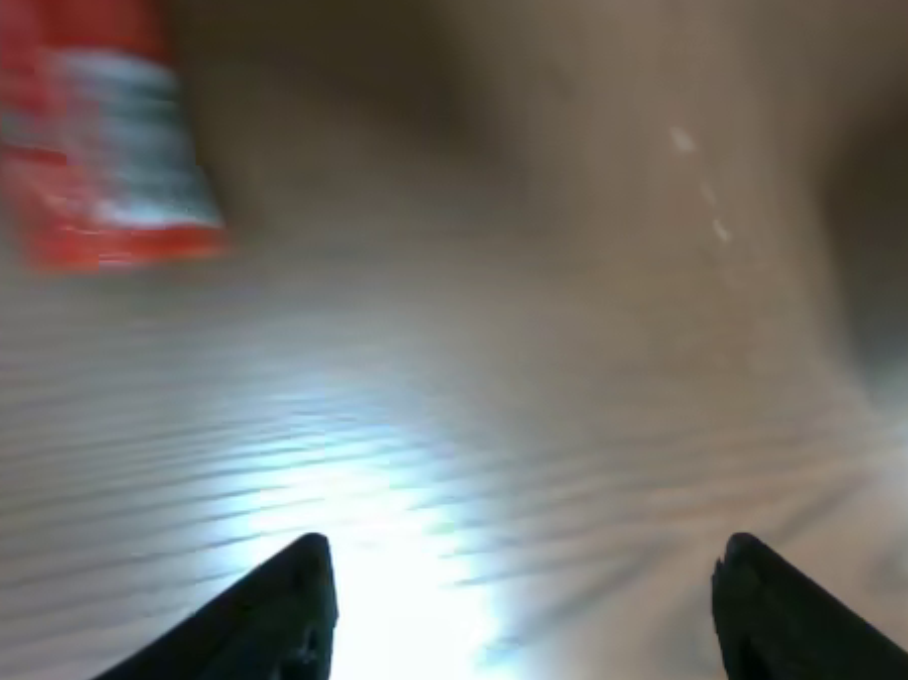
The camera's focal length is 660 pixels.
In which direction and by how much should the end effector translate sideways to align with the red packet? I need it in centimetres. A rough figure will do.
left by 9 cm
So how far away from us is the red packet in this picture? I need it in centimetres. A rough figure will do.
12 cm
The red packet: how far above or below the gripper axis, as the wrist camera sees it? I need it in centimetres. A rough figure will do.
up by 6 cm
